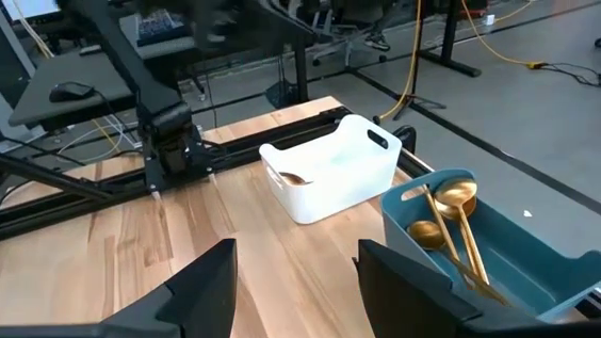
[request] Starting from the current fingertip position, how should the arm move in the gripper frame to reach the teal bin located at (518,266)?
[reply] right by 29 centimetres / down by 17 centimetres / forward by 25 centimetres
